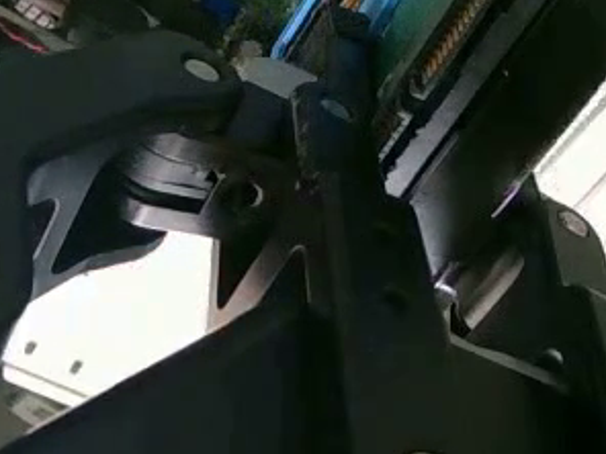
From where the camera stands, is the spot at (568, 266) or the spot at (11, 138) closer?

the spot at (11, 138)

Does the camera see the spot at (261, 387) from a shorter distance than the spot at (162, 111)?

yes

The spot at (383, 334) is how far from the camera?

approx. 78 millimeters

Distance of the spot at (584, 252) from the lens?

approx. 120 millimeters

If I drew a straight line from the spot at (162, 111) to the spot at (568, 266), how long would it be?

approx. 60 millimeters

